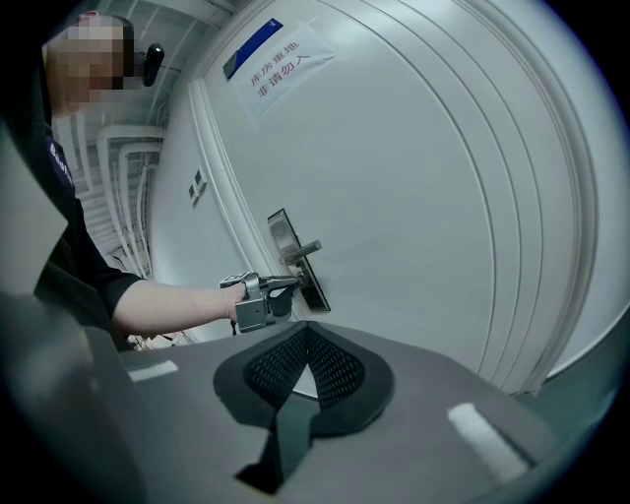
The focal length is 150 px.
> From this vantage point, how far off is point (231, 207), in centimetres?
47.1
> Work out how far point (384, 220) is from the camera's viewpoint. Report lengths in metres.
0.298
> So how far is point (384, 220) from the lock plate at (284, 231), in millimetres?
262
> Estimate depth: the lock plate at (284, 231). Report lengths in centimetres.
41.6
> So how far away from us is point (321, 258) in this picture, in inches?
15.8
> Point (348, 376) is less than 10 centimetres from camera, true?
yes
